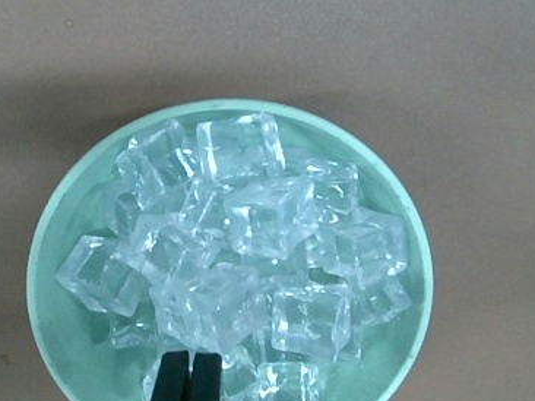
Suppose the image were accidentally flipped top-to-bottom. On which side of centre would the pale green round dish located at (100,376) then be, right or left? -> left
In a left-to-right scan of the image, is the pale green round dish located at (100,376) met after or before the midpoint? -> before
